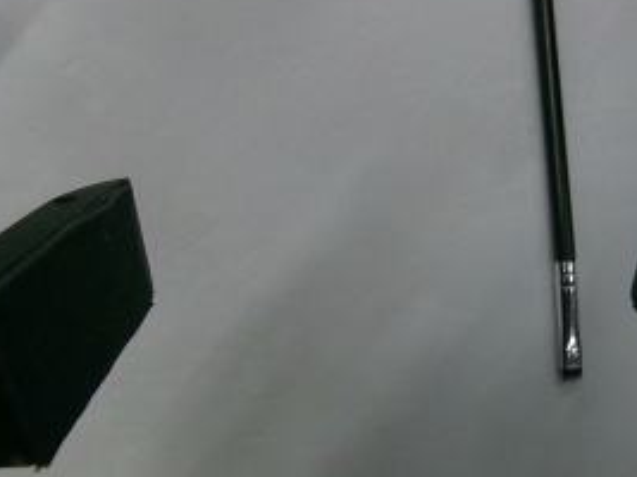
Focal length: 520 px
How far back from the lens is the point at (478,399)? It's roughly 14.7 cm from the lens.
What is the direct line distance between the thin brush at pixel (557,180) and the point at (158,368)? ~13.1 cm
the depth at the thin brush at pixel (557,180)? Approximately 14.7 cm.
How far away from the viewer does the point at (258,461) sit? It's 15.4 cm away.
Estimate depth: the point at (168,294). It's about 16.1 cm away.
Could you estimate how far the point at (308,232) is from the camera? It's roughly 15.6 cm from the lens.
